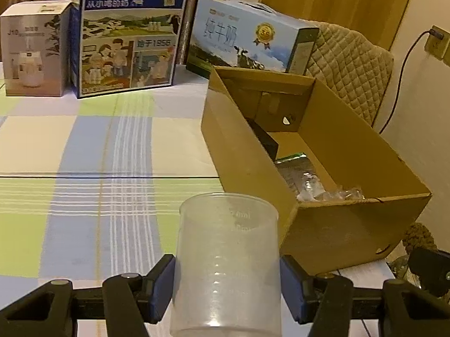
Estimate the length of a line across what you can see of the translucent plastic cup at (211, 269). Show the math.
True size ≈ 4.6 cm
Opposite edges: (175, 269), (278, 269)
Size in the image = 278 − 175 = 103 px
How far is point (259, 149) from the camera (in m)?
0.35
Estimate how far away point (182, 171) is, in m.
0.49
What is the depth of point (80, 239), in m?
0.35
